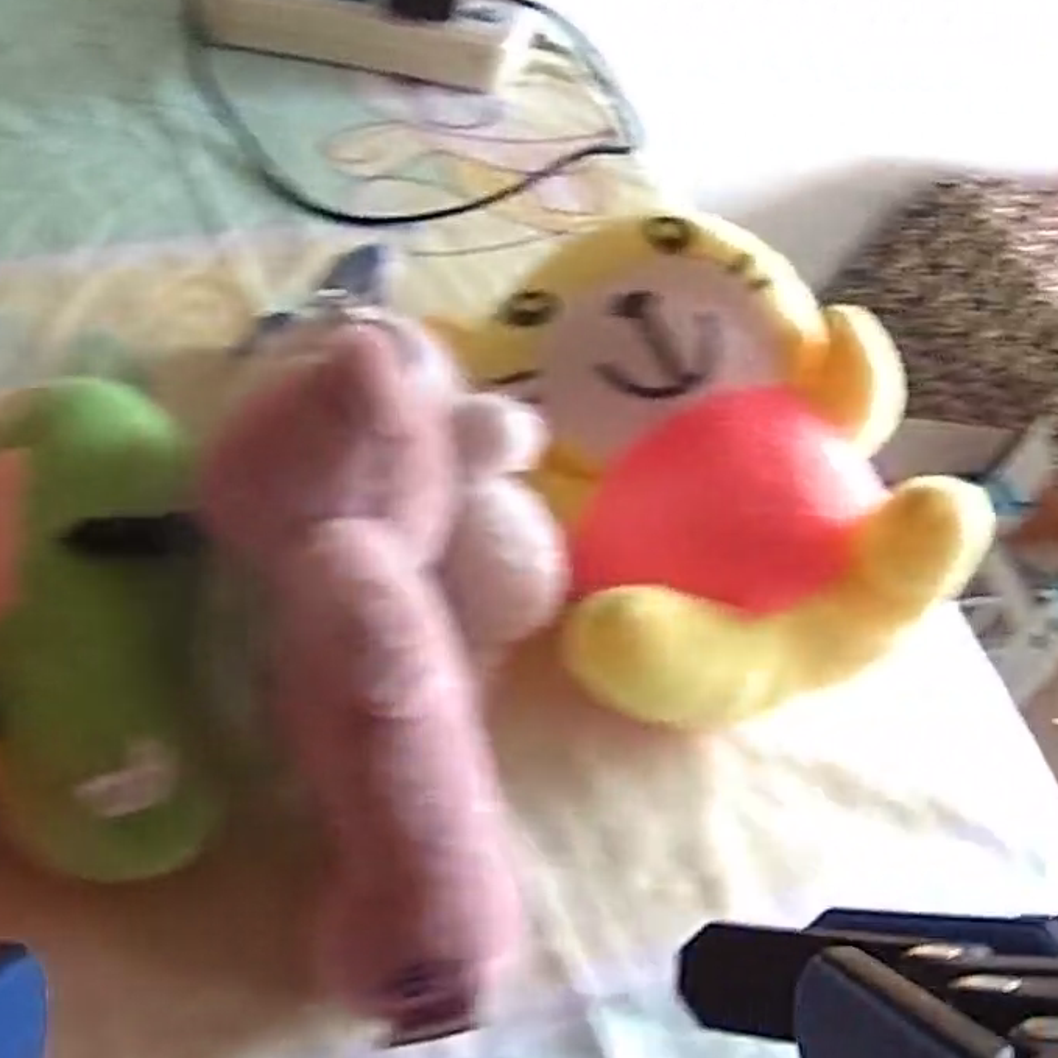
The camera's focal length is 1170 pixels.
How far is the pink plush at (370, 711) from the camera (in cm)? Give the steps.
Actual size ≈ 15.0 cm
Edges: (307, 362), (429, 1035)
Apparent size = √((429 - 307)² + (1035 - 362)²) = 684 px
Depth = focal length × actual size / apparent size = 1170 × 15.0 / 684 = 25.7 cm
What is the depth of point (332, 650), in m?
0.238
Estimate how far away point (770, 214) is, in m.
0.937
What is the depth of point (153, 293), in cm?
41.9
